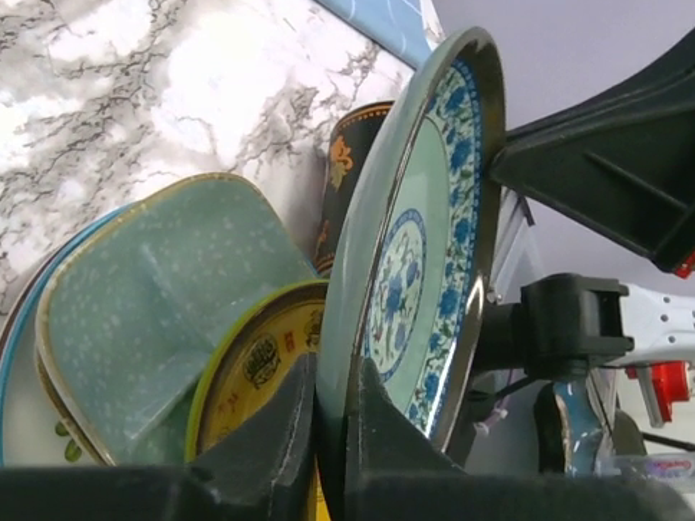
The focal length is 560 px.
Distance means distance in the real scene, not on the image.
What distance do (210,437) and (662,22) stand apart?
0.634 metres

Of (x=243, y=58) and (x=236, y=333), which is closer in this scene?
(x=236, y=333)

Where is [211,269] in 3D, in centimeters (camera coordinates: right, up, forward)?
(-6.0, -0.4, 25.3)

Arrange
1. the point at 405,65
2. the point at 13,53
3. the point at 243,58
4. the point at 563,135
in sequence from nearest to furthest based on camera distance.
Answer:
the point at 563,135, the point at 13,53, the point at 243,58, the point at 405,65

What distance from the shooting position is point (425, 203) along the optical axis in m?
0.192

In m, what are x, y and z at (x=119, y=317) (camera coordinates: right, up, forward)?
(-0.084, -0.022, 0.209)

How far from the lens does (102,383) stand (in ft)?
0.629

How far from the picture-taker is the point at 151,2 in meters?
0.319

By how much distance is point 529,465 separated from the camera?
0.650 metres

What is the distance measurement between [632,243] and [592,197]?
0.029 metres

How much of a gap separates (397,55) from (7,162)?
39.4 cm

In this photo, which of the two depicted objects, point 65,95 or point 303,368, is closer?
point 303,368

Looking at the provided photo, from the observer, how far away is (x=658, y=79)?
21.3cm

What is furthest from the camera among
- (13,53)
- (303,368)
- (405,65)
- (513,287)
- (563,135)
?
(513,287)

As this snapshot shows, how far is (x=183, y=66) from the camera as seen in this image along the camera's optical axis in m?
0.328

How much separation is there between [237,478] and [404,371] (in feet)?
0.458

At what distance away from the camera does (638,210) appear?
22.5 centimetres

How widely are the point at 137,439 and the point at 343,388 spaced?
0.121m

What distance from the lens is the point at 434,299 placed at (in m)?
0.216

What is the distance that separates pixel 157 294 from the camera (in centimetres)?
22.7

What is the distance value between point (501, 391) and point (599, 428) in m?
0.321

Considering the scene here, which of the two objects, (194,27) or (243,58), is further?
(243,58)

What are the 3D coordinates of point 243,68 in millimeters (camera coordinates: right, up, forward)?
(-67, 123, 370)
